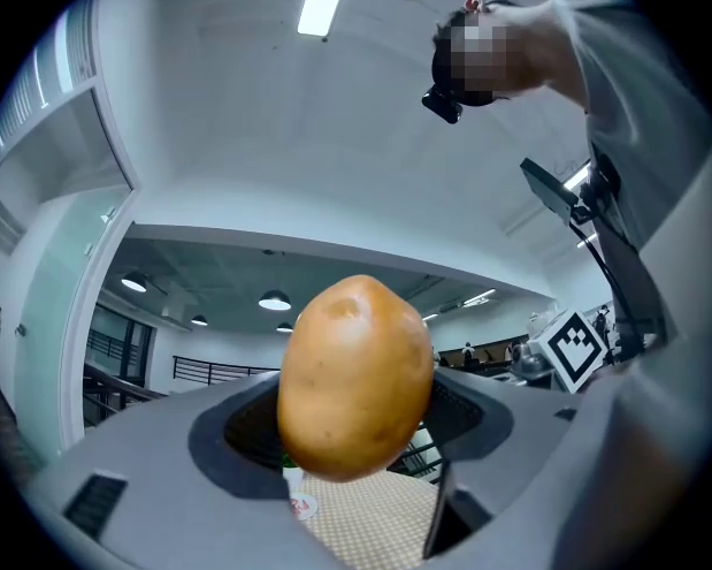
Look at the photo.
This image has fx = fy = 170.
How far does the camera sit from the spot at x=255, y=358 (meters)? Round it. about 5.8 meters
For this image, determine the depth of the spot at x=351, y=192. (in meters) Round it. about 1.7 meters
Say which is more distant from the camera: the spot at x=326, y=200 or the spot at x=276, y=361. the spot at x=276, y=361
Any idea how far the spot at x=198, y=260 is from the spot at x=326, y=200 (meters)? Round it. about 4.2 meters
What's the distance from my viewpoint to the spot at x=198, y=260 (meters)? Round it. about 3.5 meters
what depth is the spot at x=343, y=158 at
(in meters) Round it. about 2.0 meters
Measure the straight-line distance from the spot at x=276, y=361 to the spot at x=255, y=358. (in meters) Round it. about 0.8 meters
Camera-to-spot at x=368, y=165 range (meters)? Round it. about 2.1 meters
